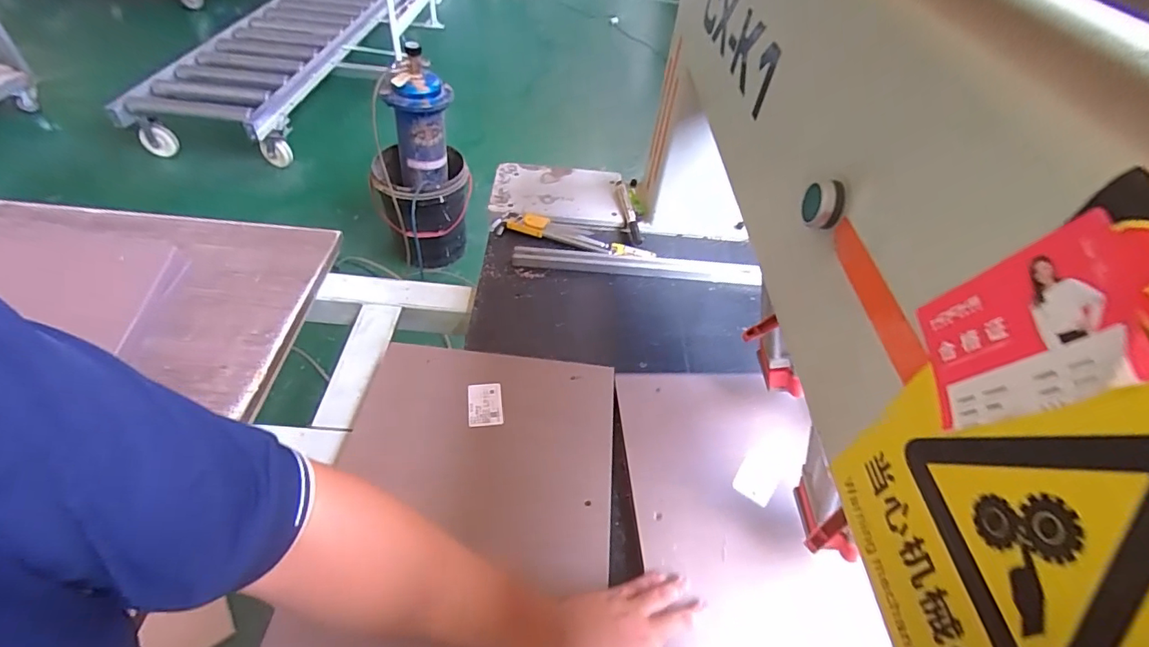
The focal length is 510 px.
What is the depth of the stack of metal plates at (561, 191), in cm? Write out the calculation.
Edge pixels: (489, 196), (631, 209)
True size ≈ 27.0 cm
Size in the image = √((631 − 489)² + (209 − 196)²) = 143 px
Distance = focal length × true size ÷ size in the image = 510 × 27.0 ÷ 143 = 96.3 cm
